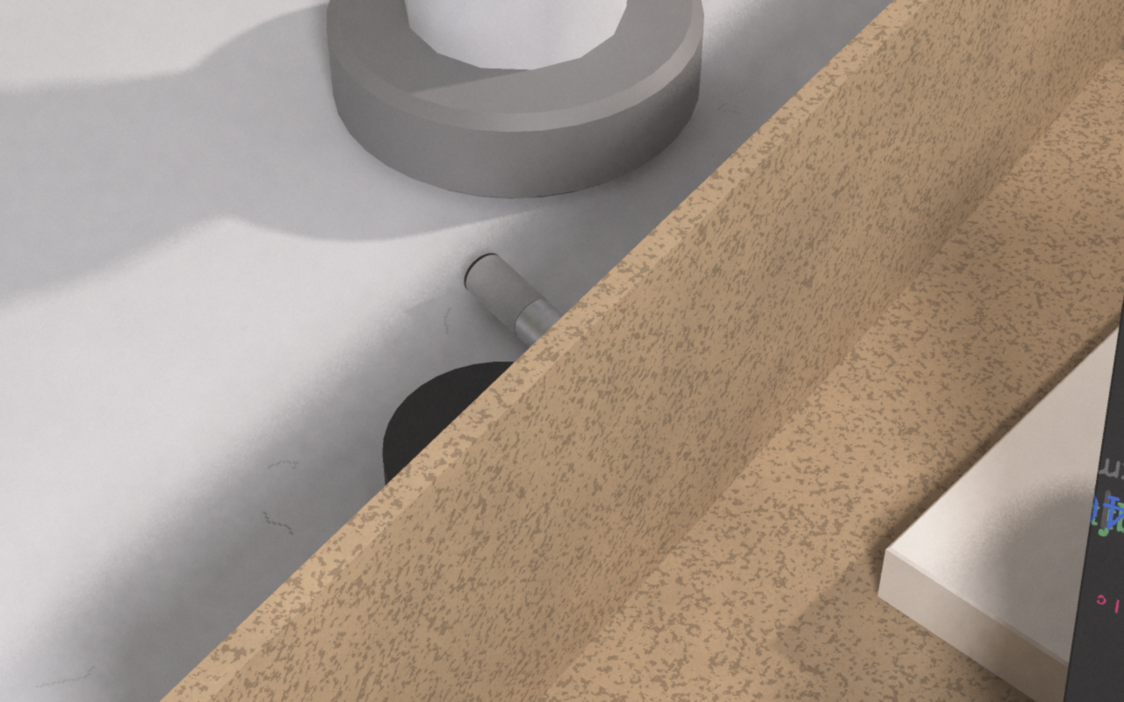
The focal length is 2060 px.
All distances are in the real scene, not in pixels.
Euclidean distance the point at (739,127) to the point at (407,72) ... 11.5 cm
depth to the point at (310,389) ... 60.8 cm
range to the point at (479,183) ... 66.0 cm
